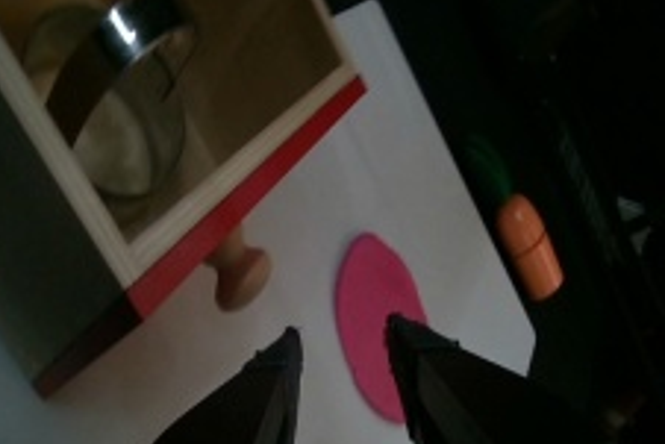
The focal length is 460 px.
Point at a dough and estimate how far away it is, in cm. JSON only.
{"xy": [378, 366], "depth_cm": 26.2}
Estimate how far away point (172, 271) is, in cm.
9.6
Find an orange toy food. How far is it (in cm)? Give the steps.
Location: (528, 242)
Endpoints: (511, 256), (548, 238)
Size in pixels = √((548 − 511)² + (256 − 238)²) = 41 px
Physical size ≈ 3.6 cm
Depth = focal length × physical size / size in pixels = 460 × 3.6 / 41 = 40.4 cm
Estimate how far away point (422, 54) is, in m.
0.412
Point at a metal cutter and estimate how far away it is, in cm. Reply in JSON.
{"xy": [125, 72], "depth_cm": 11.9}
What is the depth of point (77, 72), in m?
0.121
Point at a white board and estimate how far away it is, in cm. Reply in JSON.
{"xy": [445, 201], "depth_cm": 37.0}
